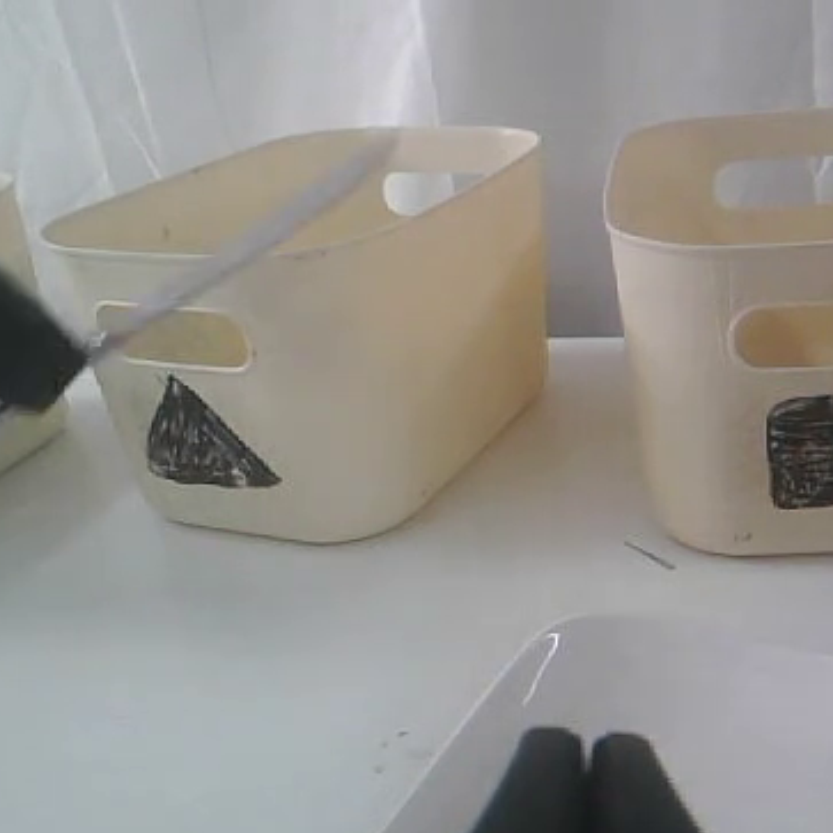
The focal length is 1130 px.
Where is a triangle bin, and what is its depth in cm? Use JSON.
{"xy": [382, 345], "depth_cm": 48.1}
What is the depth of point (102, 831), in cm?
37.8
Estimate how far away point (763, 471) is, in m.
0.449
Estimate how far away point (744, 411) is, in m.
0.431
